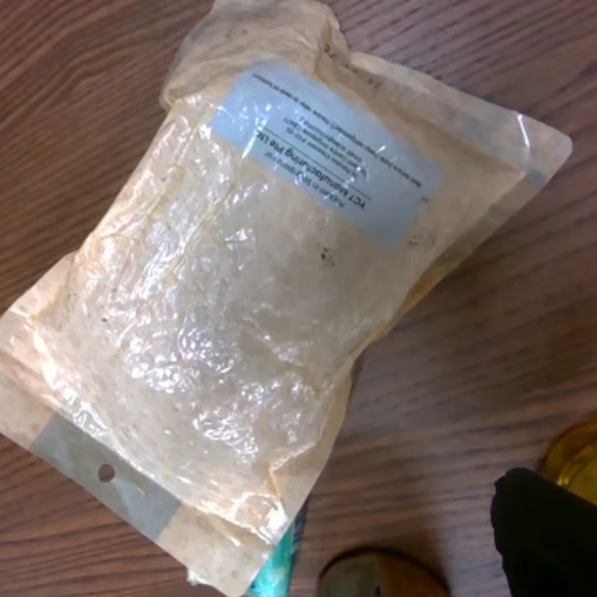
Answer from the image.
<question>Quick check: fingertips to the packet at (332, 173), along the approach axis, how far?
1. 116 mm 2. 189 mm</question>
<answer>1. 116 mm</answer>
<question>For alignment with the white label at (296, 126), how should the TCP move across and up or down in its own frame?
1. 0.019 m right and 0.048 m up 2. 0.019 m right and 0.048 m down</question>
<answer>1. 0.019 m right and 0.048 m up</answer>
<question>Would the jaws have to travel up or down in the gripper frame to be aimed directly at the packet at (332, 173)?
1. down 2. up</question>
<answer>2. up</answer>
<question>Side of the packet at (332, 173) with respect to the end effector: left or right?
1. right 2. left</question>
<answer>1. right</answer>
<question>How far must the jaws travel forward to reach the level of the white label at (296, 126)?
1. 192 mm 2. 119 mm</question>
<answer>2. 119 mm</answer>
